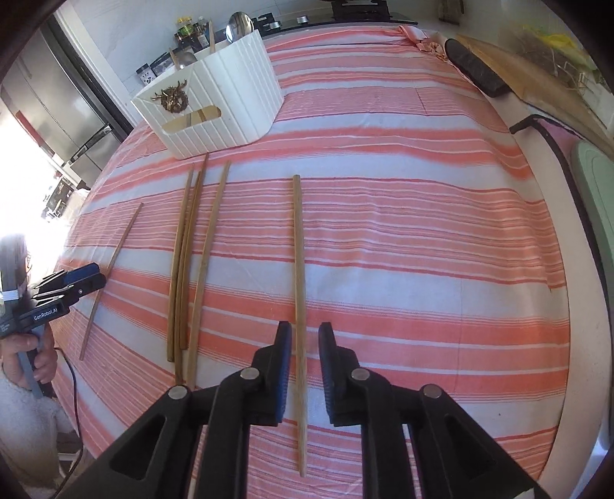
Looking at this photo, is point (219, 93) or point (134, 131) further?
point (134, 131)

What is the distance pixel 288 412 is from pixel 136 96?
0.37 meters

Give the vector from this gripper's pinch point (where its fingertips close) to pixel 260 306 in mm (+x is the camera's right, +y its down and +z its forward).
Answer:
(-31, -7, 36)

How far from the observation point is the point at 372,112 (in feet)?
0.73

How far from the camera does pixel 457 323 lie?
0.409 feet

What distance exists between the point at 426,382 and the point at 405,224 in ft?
0.36

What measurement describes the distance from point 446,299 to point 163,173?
1.220ft

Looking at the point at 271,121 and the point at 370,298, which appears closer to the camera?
the point at 370,298

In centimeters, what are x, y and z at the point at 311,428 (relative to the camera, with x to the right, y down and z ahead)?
(0.5, 10.2, 12.2)

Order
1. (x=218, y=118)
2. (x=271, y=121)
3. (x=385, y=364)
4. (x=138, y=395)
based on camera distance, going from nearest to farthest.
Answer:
(x=385, y=364) < (x=138, y=395) < (x=218, y=118) < (x=271, y=121)

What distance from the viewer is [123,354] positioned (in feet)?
0.58

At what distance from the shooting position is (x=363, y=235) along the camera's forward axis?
167 mm

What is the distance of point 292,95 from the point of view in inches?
11.20

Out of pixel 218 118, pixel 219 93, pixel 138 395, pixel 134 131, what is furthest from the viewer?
pixel 134 131

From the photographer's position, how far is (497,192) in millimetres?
143

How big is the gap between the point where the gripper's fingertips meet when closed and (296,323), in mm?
25

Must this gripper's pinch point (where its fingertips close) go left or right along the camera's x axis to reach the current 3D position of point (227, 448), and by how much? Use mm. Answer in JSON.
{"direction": "left", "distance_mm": 20}

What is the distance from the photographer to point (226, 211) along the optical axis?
213 millimetres

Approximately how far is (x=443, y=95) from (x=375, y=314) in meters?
0.30

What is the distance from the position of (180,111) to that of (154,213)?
0.13 meters

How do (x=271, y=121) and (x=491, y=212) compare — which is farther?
(x=271, y=121)

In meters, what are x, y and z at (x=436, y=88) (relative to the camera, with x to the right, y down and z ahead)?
(0.186, -0.247, 0.220)

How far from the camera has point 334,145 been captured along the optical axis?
21.4cm

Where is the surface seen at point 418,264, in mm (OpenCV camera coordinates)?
(78, 0, 147)

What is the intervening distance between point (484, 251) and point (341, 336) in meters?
0.12

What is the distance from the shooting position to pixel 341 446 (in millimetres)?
113

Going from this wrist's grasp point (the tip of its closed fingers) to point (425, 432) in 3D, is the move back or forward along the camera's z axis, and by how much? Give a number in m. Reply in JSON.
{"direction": "back", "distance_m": 0.080}
